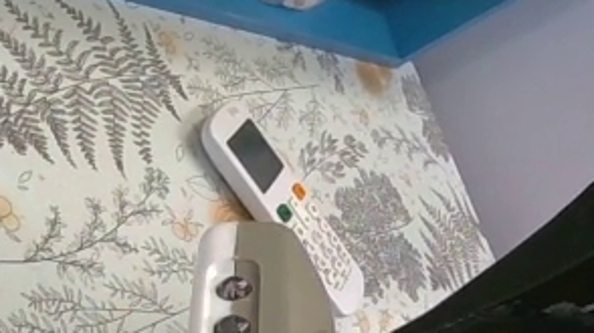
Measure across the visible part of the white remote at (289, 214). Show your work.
Actual size ≈ 14.5 cm
Opposite edges: (212, 115), (358, 303)
Size in the image = √((358 − 212)² + (303 − 115)²) = 238 px
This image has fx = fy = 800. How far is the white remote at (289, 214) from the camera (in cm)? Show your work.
Depth = focal length × actual size ÷ size in the image = 800 × 14.5 ÷ 238 = 48.7 cm
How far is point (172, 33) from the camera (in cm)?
46.9
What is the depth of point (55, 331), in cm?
32.9
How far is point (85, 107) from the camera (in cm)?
39.0
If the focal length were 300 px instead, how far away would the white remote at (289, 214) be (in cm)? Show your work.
Depth = focal length × actual size ÷ size in the image = 300 × 14.5 ÷ 238 = 18.3 cm
